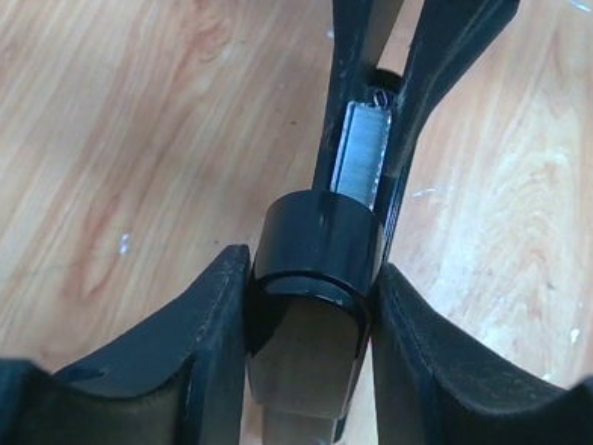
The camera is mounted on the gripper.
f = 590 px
(1) Would you say the spot at pixel x=204, y=18 lies more than 50 cm from where the camera is? Answer yes or no.
Solution: No.
(2) How much depth separates the spot at pixel x=400, y=376 from the spot at pixel x=558, y=150? Reply in plain English.
Solution: Subtracting the depth of the spot at pixel x=400, y=376 from that of the spot at pixel x=558, y=150 gives 21.4 cm.
(3) closer one? the spot at pixel x=155, y=320 / the spot at pixel x=282, y=136
Reply in plain English.
Solution: Looking at the spot at pixel x=155, y=320 and the spot at pixel x=282, y=136, what sits nearer the lens is the spot at pixel x=155, y=320.
(4) How far away from the viewer does the spot at pixel x=480, y=126 sit? Reply in plain English.
Solution: Relative to the camera, the spot at pixel x=480, y=126 sits at a depth of 30.7 cm.
(5) Give me the range from the camera to the spot at pixel x=100, y=209. Reply in plain English.
Solution: The range from the camera to the spot at pixel x=100, y=209 is 27.0 cm.
(6) The spot at pixel x=282, y=136 from the spot at pixel x=155, y=320, distance? Reply in plain English.
Solution: The direct distance between the spot at pixel x=282, y=136 and the spot at pixel x=155, y=320 works out to 20.0 cm.
